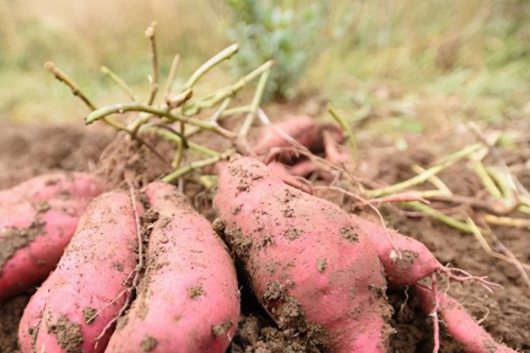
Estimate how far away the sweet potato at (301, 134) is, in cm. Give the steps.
Opposite edges: (255, 153), (338, 125)
True span: about 8.0 cm
Apparent span = sqrt((338 - 255)^2 + (153 - 125)^2) = 88 px
Focal length: about 650 px
Distance = focal length * true span / apparent span = 650 * 8.0 / 88 = 59.1 cm
